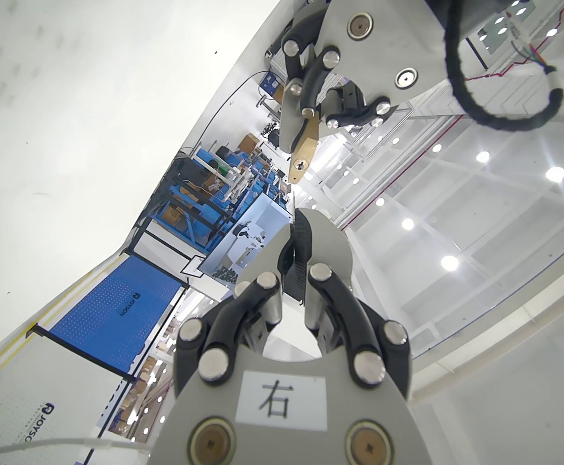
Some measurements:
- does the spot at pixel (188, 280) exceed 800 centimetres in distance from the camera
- No
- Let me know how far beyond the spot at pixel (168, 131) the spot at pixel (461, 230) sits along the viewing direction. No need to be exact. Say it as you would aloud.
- Four hundred twenty-three centimetres
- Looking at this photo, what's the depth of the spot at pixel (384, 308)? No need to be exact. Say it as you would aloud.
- Five hundred fourteen centimetres
